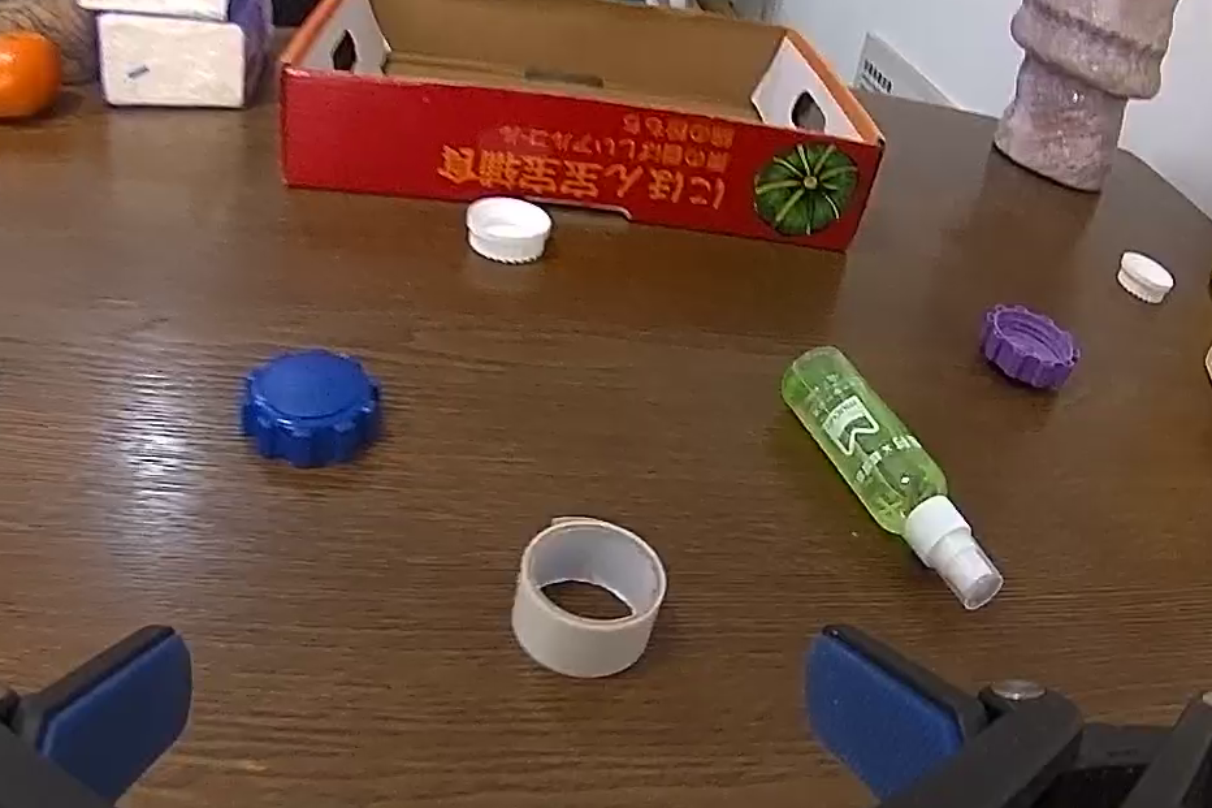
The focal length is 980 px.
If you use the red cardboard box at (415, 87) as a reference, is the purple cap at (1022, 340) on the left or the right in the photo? right
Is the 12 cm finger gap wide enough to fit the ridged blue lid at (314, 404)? yes
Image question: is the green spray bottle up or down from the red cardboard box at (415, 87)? down
